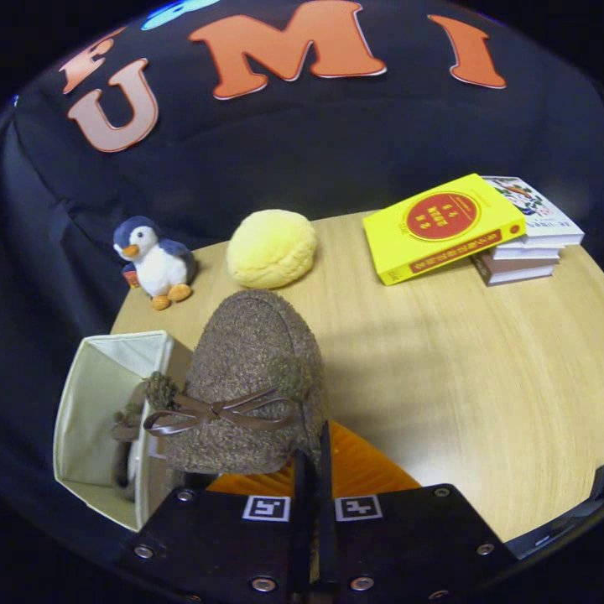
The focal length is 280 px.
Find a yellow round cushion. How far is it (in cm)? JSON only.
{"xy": [271, 248], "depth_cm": 43.0}
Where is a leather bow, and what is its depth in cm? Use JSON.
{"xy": [216, 411], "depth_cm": 11.4}
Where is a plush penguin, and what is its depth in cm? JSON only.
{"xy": [154, 262], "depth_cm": 48.9}
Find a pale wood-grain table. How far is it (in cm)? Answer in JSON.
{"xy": [483, 361], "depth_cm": 32.5}
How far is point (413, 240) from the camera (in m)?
0.419
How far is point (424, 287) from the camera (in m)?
0.429
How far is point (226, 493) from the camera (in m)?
0.068
